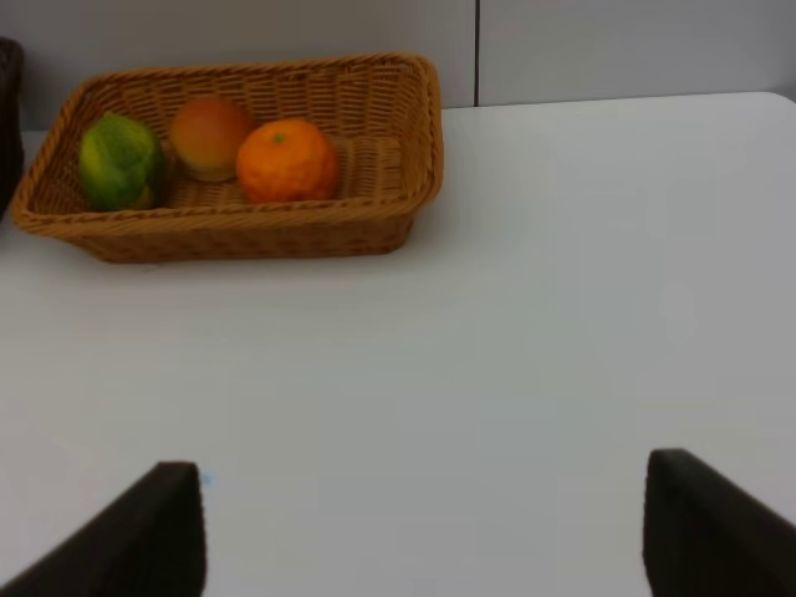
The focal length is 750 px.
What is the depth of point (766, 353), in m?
0.462
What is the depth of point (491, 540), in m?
0.392
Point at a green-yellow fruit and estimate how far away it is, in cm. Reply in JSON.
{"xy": [122, 162], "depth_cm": 53.9}
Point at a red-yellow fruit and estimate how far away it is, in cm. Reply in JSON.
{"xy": [212, 127], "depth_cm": 59.0}
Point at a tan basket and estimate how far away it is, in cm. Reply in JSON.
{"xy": [377, 102], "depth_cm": 62.5}
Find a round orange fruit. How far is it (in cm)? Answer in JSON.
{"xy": [289, 162], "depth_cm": 53.5}
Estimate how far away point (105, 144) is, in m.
0.540
